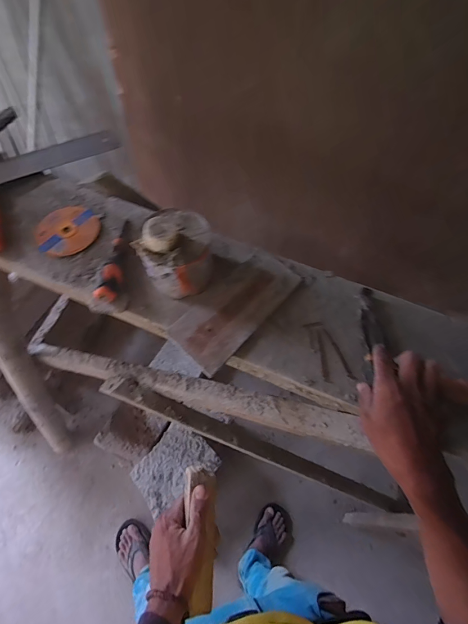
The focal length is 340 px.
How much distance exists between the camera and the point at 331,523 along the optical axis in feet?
4.001

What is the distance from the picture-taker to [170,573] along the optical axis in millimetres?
386

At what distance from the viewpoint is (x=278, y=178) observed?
3.344ft

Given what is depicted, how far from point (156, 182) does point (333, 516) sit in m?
1.340

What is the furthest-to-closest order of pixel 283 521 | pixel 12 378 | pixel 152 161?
pixel 283 521
pixel 152 161
pixel 12 378

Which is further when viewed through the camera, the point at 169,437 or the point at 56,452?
the point at 56,452

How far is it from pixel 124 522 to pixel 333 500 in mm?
763

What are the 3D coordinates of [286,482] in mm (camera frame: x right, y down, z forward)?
(197, 643, 1279)

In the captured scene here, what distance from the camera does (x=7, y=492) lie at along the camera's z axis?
1.236 m

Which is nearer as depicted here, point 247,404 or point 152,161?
point 247,404

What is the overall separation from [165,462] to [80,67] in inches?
51.42

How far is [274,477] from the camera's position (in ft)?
4.207

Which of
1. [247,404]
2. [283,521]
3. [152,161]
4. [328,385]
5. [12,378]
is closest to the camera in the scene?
[328,385]

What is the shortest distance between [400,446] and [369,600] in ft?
3.773

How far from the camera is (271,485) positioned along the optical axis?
127.8 centimetres

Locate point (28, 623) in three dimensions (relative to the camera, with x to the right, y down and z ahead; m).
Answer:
(-0.656, 0.995, 1.080)

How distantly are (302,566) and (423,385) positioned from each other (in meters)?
1.145

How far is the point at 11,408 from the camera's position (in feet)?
4.128

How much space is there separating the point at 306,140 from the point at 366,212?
25.5 centimetres

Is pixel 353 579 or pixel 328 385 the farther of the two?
pixel 353 579

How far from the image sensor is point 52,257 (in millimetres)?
542

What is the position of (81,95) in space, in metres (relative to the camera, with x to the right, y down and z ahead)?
(-0.530, -0.750, 1.174)

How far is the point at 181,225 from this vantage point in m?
0.464
